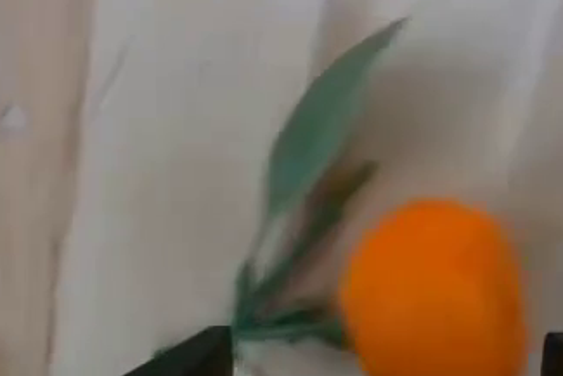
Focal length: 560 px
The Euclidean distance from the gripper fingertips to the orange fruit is 2 cm.
